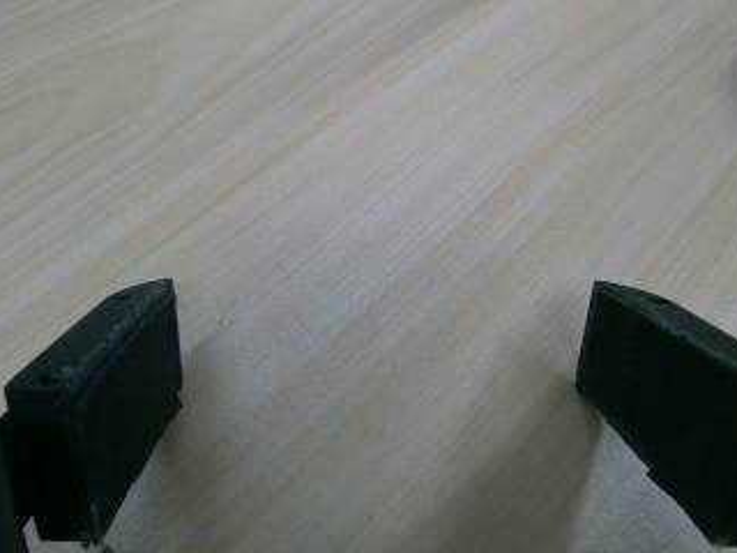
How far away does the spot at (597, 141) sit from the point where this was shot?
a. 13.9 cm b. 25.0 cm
a. 13.9 cm
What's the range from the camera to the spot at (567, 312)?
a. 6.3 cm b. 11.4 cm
b. 11.4 cm
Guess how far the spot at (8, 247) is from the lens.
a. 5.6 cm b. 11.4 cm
b. 11.4 cm
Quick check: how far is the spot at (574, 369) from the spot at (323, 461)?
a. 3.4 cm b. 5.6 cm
b. 5.6 cm
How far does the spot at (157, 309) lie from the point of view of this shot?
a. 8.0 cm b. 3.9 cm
a. 8.0 cm
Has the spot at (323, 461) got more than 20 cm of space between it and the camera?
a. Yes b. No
b. No
